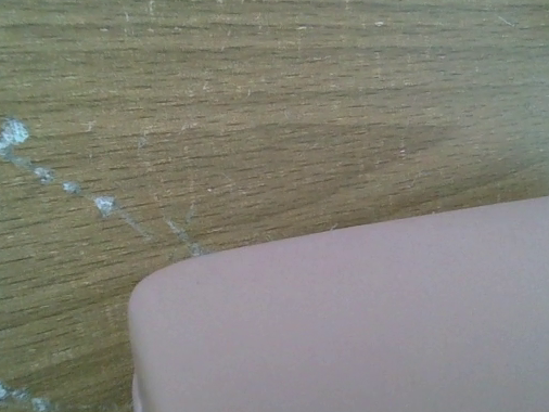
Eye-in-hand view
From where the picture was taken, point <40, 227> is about 7.5 cm away.
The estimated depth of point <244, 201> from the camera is 8.9 cm.
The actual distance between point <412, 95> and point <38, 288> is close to 9.0 cm.
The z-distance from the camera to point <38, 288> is 7.6 cm.
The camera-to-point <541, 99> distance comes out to 12.2 cm.
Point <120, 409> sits 8.6 cm from the camera.
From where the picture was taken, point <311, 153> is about 9.4 cm away.
